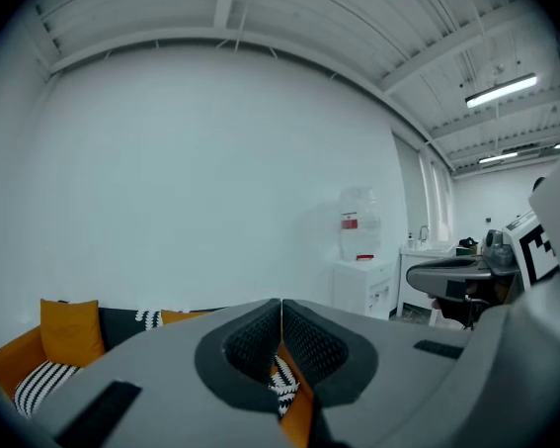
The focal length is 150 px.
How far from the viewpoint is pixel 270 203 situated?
87.7 centimetres

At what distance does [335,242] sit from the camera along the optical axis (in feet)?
3.387

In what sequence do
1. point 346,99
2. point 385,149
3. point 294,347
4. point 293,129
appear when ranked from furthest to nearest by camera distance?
1. point 385,149
2. point 346,99
3. point 293,129
4. point 294,347

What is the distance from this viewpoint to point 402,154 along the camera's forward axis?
189.9 centimetres

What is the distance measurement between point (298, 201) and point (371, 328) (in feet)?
2.999

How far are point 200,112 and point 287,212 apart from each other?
0.849m

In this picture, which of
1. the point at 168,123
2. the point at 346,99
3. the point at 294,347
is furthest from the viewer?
the point at 346,99

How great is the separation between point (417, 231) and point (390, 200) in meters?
1.090

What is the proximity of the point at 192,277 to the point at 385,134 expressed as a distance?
2.363 metres

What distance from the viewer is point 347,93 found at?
1.255 metres

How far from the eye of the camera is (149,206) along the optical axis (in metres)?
0.637

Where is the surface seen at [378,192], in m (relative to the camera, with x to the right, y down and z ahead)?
(0.948, -0.306, 1.267)

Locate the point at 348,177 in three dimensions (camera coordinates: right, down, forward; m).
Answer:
(0.552, -0.378, 1.120)

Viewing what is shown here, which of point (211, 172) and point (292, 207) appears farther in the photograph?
point (292, 207)

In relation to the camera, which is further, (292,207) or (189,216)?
(292,207)

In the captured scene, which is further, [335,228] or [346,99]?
[346,99]

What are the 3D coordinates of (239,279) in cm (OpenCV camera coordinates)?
(-22.7, 31.1, 78.8)

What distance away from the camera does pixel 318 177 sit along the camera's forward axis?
1013 millimetres

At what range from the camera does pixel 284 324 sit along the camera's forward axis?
9.4 cm

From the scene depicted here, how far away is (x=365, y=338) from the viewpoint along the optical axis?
0.050m

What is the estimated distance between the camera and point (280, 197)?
903 mm

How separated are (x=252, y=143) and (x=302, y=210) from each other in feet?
1.729

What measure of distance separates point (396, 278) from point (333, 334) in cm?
187.3
